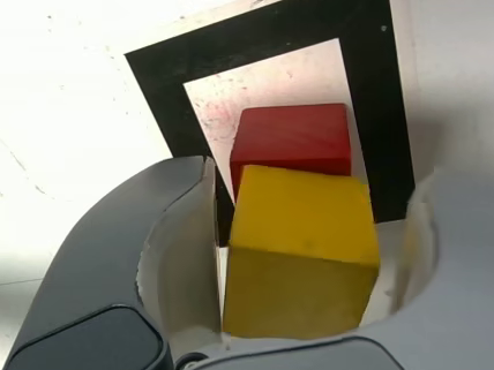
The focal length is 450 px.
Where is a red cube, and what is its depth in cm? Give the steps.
Pixel: (293, 136)
Opposite edges: (231, 153), (349, 138)
Span in the image = sqrt((349 - 231)^2 + (153 - 138)^2) = 119 px
Physical span ≈ 4.1 cm
Distance from the camera = focal length * physical span / span in the image = 450 * 4.1 / 119 = 15.5 cm
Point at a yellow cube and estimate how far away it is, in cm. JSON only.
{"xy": [301, 255], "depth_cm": 11.7}
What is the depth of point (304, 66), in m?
0.17
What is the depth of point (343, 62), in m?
0.16
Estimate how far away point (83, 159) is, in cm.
21.3
